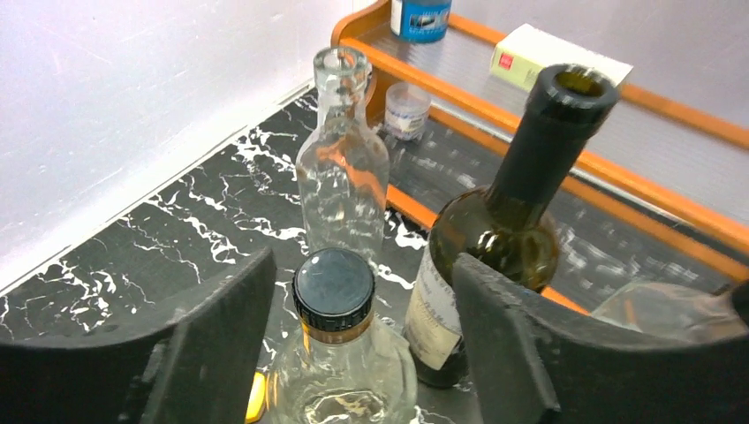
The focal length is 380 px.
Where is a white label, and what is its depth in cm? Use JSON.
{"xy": [433, 321], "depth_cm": 25.7}
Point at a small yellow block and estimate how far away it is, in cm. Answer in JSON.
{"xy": [258, 408], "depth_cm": 31.8}
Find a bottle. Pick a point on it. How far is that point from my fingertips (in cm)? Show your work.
Where the fingertips would meet: pixel (361, 261), depth ~ 14.9 cm
Bottle: pixel (492, 224), depth ~ 19.6 cm
Forward = object depth - fingertip depth = 19.6 - 14.9 = 4.7 cm
Right of the fingertips ~ 6.7 cm
Down from the fingertips ~ -1.3 cm
Straight-line distance = sqrt(forward**2 + right**2 + down**2) = sqrt(4.7**2 + 6.7**2 + (-1.3)**2) = 8.3 cm
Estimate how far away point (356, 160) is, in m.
0.248
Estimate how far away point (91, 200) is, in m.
0.441
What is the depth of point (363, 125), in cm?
24.7
